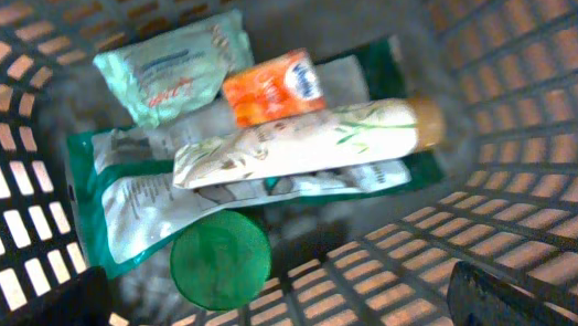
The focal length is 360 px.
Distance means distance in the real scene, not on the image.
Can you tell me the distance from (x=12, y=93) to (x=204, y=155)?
0.149 m

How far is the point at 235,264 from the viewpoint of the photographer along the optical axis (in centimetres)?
23.7

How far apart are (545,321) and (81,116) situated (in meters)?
0.327

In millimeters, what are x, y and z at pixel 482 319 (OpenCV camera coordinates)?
(43, 35, 80)

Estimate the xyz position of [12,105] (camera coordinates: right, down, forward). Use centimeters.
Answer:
(-20.6, -4.3, 25.9)

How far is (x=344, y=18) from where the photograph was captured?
32.1cm

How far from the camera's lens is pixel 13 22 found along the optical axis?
208mm

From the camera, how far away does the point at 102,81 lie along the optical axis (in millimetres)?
297

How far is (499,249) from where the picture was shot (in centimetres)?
21.1

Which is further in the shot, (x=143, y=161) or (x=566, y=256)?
(x=143, y=161)

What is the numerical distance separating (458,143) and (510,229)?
117mm

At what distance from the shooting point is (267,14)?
12.28 inches

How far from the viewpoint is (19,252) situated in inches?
8.89

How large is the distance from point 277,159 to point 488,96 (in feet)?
0.619

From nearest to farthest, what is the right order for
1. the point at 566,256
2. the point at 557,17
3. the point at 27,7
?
the point at 566,256, the point at 27,7, the point at 557,17

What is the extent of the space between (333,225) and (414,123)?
0.353 ft

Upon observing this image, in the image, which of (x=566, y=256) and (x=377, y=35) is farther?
(x=377, y=35)

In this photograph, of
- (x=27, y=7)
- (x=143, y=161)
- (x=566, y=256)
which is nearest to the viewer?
(x=566, y=256)

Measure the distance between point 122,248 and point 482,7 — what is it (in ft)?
1.005

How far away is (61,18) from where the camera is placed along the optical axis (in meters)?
0.223

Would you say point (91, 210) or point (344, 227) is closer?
point (91, 210)

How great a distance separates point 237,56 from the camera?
297 mm

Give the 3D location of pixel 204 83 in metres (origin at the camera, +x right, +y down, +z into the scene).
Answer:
(-0.067, -0.063, 0.280)
